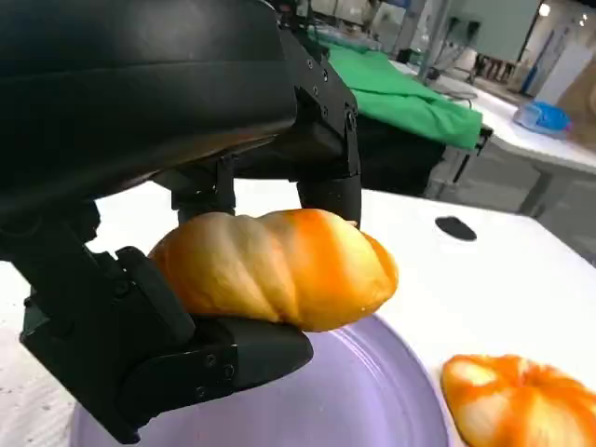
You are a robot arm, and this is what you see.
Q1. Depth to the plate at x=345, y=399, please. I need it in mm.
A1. Approx. 231 mm

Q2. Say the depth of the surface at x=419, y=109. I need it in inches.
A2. Approx. 27.5 in

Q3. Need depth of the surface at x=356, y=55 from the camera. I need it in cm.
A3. Approx. 105.8 cm

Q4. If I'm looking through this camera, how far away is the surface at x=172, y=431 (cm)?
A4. Approx. 19.1 cm

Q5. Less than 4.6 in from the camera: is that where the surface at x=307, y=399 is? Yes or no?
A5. No

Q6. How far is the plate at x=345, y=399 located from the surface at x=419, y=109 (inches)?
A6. Approx. 23.9 in

